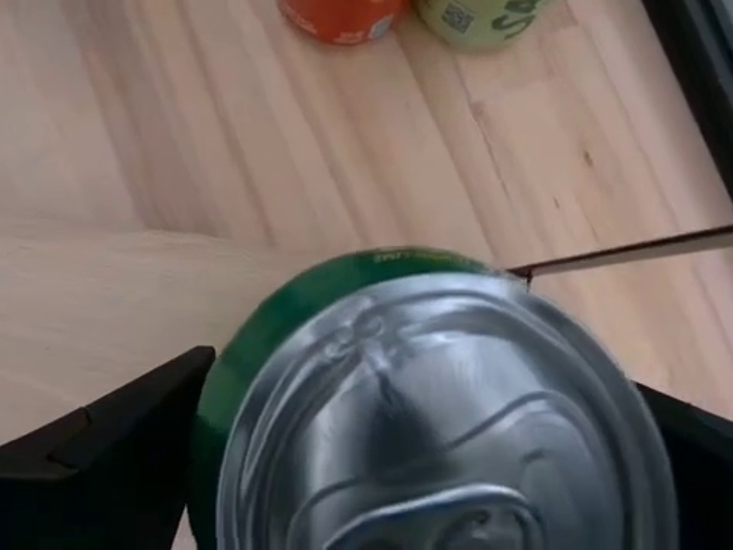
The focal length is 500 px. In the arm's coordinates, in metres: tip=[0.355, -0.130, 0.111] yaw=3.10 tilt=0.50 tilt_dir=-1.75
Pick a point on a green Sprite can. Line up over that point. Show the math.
Green Sprite can: at (425, 419)
Where the gripper would land: (376, 363)
Offset right in the image ~ -0.002 m
Offset up in the image ~ -0.005 m
Image right, in the arm's axes = (cos(yaw), sin(yaw)) = (cos(3.10), sin(3.10)) = (-0.999, 0.042)
Image up, in the arm's axes = (-sin(yaw), cos(yaw)) = (-0.042, -0.999)
Move = offset right * image right + offset up * image up = -0.002 * (-0.999, 0.042) + (-0.005) * (-0.042, -0.999) = (0.002, 0.005) m
Target = tip + move = (0.355, -0.130) + (0.002, 0.005) = (0.357, -0.125) m
Distance to move = sqrt(0.002**2 + 0.005**2) = 0.005 m
Lined up before the move (within 0.02 m)? 0.005 < 0.02, so yes
